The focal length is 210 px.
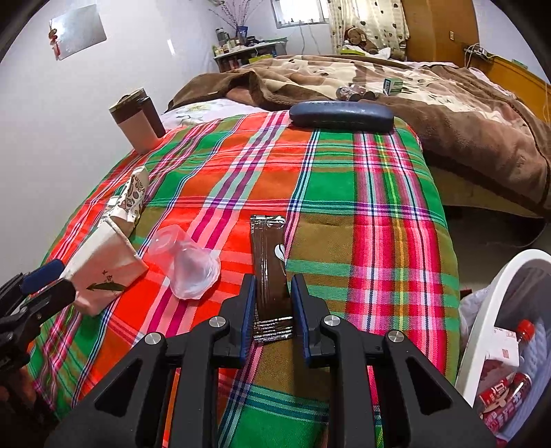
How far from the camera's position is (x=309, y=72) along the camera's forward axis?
0.731 meters

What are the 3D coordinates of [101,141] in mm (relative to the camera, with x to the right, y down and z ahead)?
(-1037, -536, 915)

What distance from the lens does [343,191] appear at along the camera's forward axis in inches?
6.72

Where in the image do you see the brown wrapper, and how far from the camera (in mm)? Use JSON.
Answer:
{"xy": [270, 262], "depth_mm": 127}

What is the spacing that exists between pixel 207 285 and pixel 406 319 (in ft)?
0.416

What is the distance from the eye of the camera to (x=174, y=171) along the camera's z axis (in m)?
0.261

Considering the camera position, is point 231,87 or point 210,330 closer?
point 210,330

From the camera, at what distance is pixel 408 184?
0.157m

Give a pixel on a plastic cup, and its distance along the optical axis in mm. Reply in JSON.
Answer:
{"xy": [188, 265], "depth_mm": 137}

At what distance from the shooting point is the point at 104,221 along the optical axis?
0.142m

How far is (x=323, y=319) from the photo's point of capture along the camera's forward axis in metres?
0.078

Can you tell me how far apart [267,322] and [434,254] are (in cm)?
12.0

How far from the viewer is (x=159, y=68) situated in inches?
45.22

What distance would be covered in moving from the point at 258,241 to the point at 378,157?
0.155m

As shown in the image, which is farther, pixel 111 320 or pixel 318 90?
pixel 318 90

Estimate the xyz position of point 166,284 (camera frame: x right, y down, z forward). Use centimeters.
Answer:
(-8.1, 4.4, 14.9)

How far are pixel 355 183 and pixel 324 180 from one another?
2.8 cm

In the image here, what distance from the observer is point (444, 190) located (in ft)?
1.382

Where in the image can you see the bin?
[482, 310]
